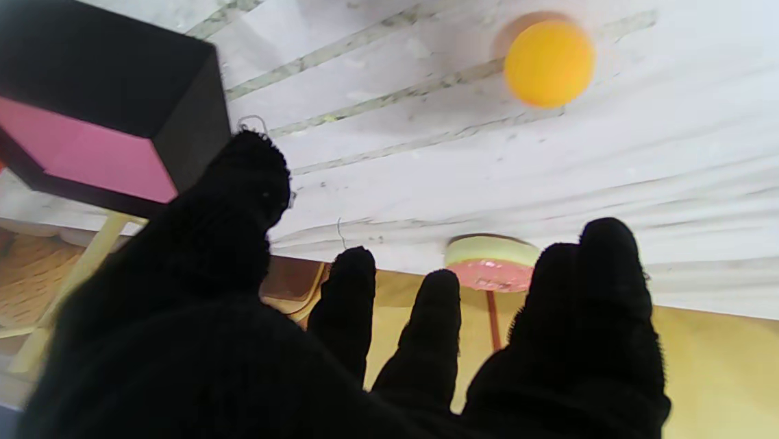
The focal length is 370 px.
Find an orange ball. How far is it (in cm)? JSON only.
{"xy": [549, 59], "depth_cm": 16.5}
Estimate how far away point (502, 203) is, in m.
0.320
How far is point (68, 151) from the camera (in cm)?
29.3
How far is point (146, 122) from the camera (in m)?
0.191
